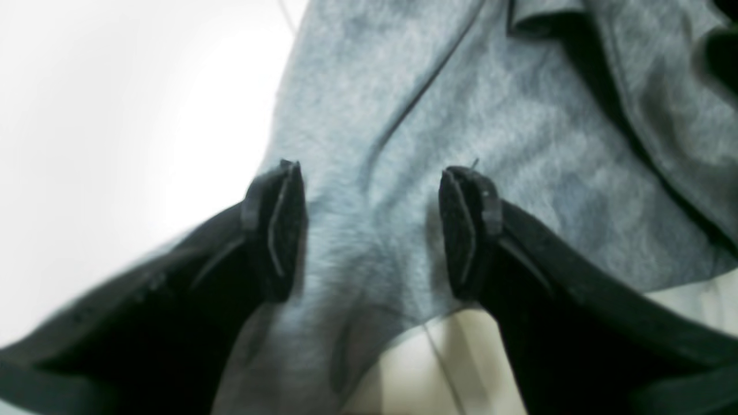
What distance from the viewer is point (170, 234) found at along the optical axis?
139 mm

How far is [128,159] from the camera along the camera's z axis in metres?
0.141

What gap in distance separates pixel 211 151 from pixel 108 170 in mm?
44

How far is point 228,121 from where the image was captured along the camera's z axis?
151 mm

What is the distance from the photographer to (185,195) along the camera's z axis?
0.143 metres

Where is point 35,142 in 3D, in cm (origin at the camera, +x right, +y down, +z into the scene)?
(-14.9, -3.0, 13.5)

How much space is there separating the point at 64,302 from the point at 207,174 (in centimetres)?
7.7

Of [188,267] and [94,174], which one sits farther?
[94,174]

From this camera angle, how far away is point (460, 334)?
15.4 cm

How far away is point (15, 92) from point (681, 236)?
0.337 m

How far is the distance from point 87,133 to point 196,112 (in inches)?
1.84

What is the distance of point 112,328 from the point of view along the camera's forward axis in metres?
0.049

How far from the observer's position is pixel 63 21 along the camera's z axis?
0.144 metres

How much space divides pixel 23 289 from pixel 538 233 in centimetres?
19.2

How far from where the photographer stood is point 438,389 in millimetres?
149

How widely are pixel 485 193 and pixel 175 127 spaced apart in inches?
5.65

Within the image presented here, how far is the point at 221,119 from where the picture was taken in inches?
5.95

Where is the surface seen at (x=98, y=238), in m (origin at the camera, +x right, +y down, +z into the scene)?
(-0.119, 0.012, 0.134)

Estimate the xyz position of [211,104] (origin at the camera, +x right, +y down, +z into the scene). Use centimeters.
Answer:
(-7.9, -5.2, 15.1)
